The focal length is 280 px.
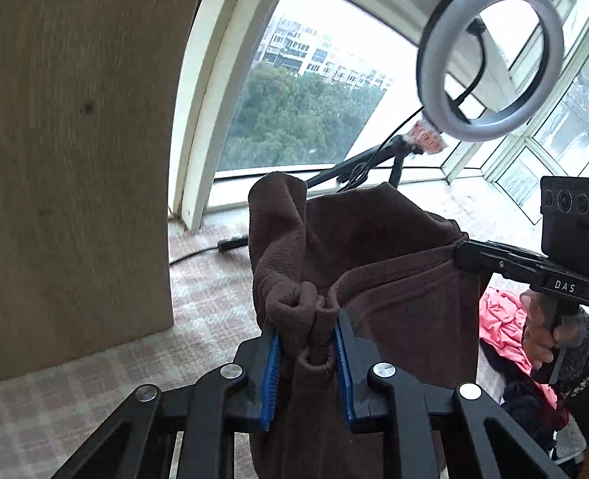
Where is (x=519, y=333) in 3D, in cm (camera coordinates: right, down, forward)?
(39.8, 16.9, 36.8)

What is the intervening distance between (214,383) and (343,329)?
2.05 inches

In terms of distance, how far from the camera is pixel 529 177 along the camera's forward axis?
118.2cm

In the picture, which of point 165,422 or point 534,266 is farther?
point 534,266

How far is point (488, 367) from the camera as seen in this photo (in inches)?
14.44

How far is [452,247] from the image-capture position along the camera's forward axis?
21.3cm

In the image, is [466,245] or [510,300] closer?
[466,245]

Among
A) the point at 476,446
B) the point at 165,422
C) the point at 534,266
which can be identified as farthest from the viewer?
the point at 534,266

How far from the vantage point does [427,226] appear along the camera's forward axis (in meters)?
0.214

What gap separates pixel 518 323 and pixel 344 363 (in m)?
0.503

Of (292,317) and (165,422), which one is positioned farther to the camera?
(292,317)

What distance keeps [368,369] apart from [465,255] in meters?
0.175

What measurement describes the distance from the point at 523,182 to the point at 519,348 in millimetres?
1376

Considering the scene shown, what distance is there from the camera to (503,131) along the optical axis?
31.3 cm

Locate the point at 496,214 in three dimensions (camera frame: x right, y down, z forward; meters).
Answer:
(0.821, -0.104, 0.941)

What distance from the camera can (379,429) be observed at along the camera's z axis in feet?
0.213

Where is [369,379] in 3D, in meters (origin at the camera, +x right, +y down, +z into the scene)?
(0.022, 0.041, 0.074)

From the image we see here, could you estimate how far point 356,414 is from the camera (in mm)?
64

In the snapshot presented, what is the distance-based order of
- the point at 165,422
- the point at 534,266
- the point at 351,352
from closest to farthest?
the point at 165,422
the point at 351,352
the point at 534,266

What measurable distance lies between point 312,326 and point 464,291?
16.8cm

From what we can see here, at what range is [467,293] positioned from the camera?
0.669 feet

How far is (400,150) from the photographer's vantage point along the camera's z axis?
34.5cm
